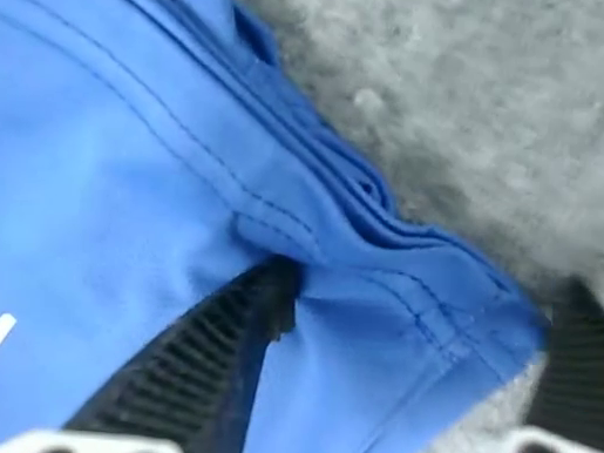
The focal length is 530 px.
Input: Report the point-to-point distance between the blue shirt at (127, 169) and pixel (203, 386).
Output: 5.7 cm
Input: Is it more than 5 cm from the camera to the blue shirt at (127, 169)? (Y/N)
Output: Y
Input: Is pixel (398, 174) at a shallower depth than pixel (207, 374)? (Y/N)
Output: N
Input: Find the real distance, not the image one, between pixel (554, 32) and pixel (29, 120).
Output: 11.4 cm
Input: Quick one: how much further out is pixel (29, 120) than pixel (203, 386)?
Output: 3.2 cm
